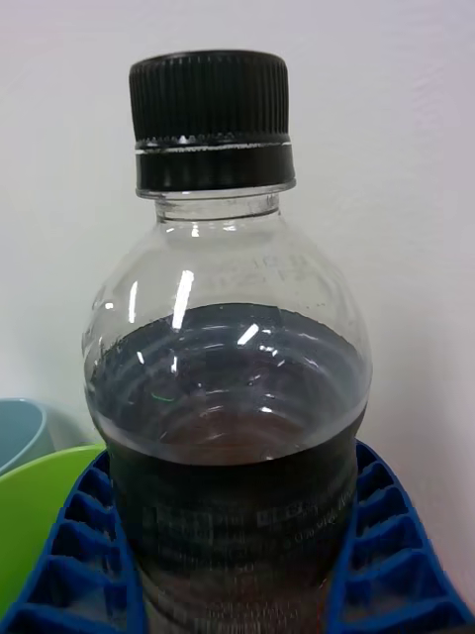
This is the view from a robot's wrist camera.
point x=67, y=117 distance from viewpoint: 29 cm
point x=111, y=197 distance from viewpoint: 30 cm
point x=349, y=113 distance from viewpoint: 25 cm
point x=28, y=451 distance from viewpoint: 33 cm
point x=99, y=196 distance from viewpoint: 31 cm
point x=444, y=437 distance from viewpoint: 31 cm
